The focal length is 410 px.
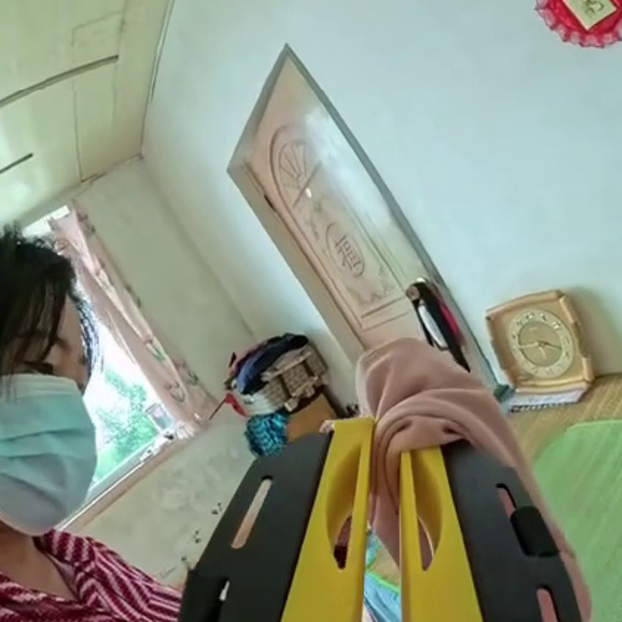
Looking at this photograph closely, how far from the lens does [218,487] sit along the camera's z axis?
2719 mm

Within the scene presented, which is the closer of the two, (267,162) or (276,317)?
(267,162)

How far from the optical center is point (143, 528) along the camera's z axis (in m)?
2.494

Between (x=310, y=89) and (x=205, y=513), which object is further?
(x=205, y=513)

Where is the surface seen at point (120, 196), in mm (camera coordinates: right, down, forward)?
(-1403, -893, 2971)

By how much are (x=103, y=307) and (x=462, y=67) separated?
250.0cm

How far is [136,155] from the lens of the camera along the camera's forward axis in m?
3.057

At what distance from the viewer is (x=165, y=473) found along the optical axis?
2643 mm

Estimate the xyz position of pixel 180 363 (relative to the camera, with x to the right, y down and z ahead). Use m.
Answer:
(-0.905, 0.326, 2.824)

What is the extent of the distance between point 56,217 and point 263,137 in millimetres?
1742

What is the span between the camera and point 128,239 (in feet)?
9.609

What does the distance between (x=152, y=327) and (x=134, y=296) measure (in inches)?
10.05

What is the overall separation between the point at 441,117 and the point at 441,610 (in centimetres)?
139.0

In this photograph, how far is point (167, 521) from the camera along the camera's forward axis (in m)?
2.556

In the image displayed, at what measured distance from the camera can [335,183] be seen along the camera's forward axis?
1.770m

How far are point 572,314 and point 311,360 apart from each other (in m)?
1.572

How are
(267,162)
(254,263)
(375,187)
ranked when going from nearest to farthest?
(375,187), (267,162), (254,263)

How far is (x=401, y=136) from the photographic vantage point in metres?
1.373

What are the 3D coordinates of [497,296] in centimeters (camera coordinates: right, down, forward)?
(62.7, -7.1, 134.1)

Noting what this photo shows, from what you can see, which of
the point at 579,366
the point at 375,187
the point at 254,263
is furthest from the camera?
the point at 254,263

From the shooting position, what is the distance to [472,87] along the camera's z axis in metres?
1.092

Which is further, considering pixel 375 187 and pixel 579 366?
pixel 375 187

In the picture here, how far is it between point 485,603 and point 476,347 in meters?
1.554
